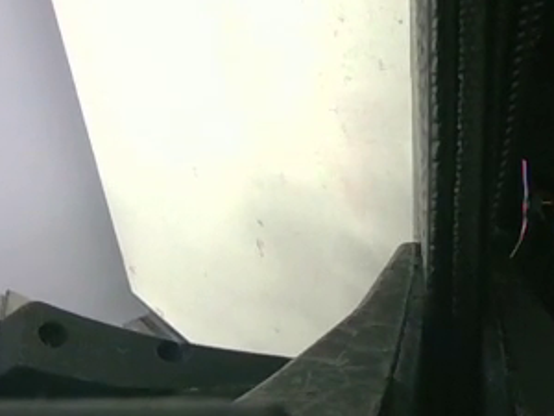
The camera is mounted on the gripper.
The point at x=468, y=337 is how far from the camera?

About 0.117 meters

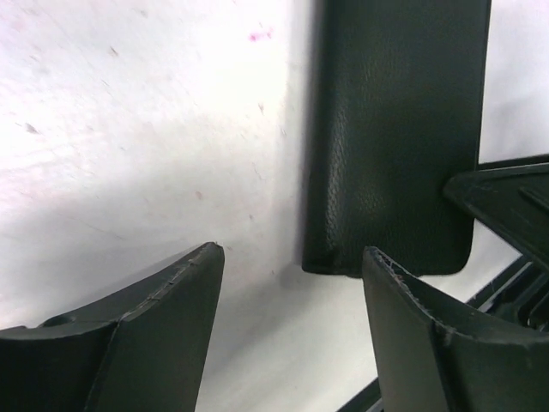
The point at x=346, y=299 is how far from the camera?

About 0.199 meters

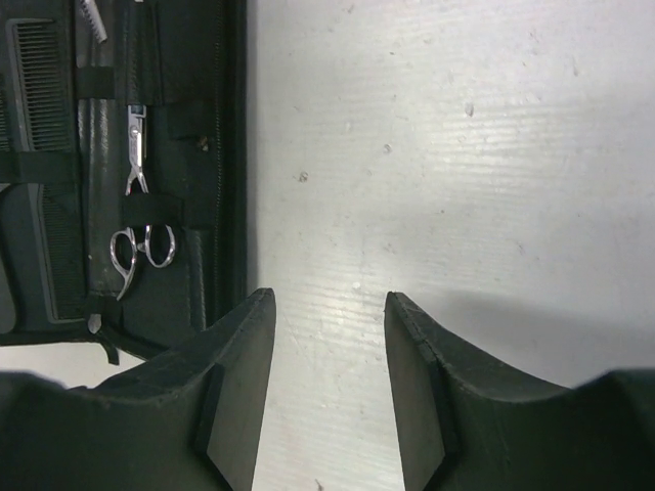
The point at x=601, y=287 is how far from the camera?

About 0.161 meters

